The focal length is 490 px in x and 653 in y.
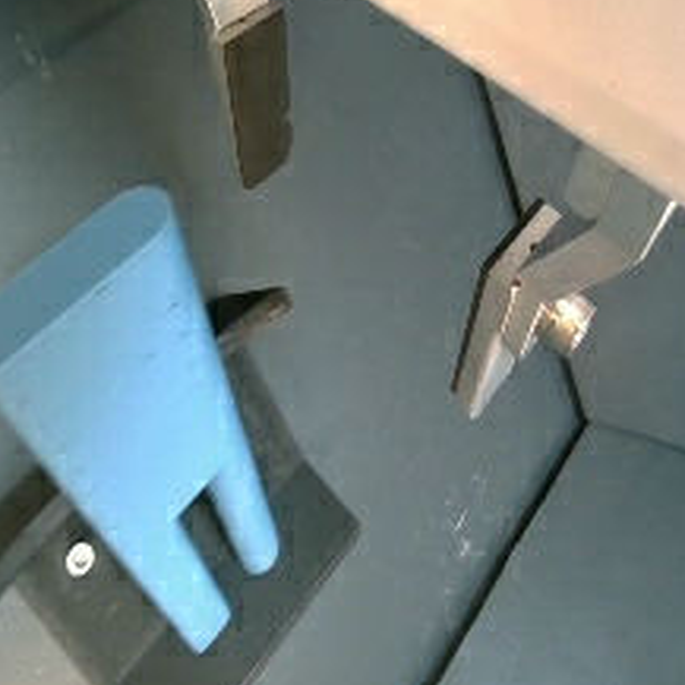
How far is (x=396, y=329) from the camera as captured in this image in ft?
0.969

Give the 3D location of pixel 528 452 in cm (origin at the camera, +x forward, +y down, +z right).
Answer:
(36.4, 6.1, 13.8)

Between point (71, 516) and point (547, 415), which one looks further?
point (547, 415)

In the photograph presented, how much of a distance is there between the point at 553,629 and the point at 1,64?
37.5 centimetres

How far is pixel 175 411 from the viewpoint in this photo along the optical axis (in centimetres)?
14.3

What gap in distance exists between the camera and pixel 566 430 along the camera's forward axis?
38.9cm

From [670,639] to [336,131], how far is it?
12.78 inches

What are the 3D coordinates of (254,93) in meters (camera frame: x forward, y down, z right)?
(0.139, -0.053, -0.025)

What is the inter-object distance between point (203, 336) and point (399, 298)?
0.173m

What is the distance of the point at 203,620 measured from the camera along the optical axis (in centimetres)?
20.1

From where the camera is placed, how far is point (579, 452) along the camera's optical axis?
377 millimetres

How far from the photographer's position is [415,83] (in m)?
0.300

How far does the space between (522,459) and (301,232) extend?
0.212m

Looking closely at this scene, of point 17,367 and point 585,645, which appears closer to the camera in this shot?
point 17,367

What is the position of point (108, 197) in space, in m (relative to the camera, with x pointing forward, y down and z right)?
(0.210, -0.047, -0.100)

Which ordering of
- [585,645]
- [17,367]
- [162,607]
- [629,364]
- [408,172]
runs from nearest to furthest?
[17,367] → [162,607] → [408,172] → [585,645] → [629,364]

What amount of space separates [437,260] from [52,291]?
9.46 inches

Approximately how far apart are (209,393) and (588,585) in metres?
0.300

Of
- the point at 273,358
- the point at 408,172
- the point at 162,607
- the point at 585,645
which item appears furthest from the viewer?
the point at 585,645

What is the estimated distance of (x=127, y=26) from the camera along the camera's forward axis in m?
0.213

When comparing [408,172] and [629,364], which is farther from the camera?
[629,364]

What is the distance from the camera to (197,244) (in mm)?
231

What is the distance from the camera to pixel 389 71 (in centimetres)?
29.0
